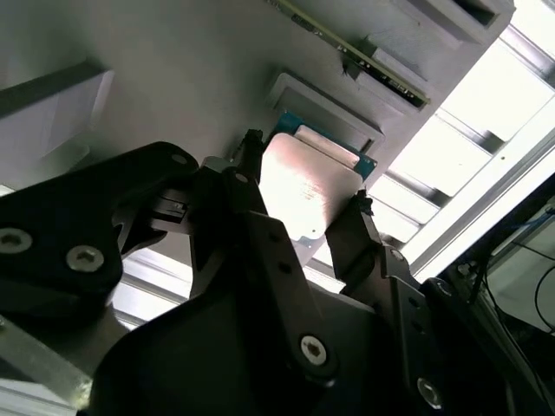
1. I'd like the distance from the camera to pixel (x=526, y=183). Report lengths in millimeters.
Its depth is about 194 mm.
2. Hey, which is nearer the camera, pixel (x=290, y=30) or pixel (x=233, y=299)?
Pixel (x=233, y=299) is closer to the camera.
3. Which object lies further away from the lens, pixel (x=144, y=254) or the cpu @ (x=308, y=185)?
pixel (x=144, y=254)
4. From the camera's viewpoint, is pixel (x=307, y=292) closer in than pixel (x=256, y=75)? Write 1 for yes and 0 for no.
1
